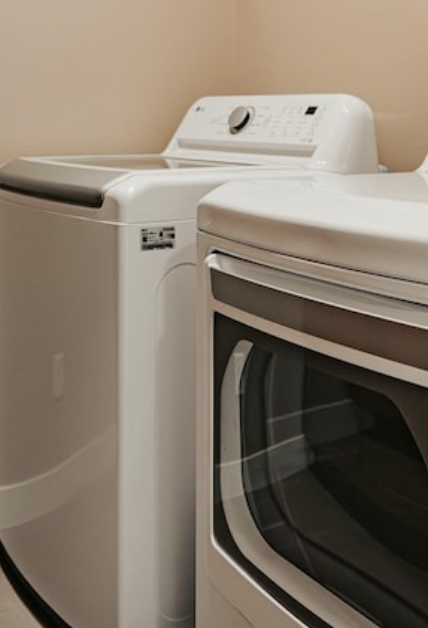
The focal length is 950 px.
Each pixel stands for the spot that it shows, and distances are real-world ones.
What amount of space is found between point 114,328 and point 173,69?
3.60ft

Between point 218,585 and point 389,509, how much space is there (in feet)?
1.34

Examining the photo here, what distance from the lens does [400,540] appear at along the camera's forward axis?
3.59 ft

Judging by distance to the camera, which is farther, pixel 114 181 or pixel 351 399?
pixel 114 181

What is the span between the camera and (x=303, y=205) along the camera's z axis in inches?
46.7

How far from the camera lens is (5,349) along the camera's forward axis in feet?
6.80

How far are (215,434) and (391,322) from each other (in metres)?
0.47

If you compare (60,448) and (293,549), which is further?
(60,448)

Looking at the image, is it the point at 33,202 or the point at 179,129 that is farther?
the point at 179,129

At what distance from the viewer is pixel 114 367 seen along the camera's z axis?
1.60 m

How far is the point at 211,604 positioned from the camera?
1461 mm

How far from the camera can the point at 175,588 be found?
1.70 metres

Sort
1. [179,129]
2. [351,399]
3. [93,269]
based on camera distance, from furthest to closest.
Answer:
[179,129] → [93,269] → [351,399]

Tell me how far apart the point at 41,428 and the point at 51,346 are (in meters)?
0.19

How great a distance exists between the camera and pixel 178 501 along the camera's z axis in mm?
1679

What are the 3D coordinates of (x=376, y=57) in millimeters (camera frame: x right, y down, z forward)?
(360, -571, 2091)

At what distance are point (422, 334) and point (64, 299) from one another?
91 cm

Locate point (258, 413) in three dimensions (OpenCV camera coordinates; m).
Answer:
(0.06, 0.14, 1.33)

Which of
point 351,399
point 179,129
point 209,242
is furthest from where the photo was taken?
point 179,129

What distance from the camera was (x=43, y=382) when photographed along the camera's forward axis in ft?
6.11

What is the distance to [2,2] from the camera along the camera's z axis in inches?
85.3

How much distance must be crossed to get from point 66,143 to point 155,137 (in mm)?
263

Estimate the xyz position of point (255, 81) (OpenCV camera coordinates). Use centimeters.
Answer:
(11, -62, 249)
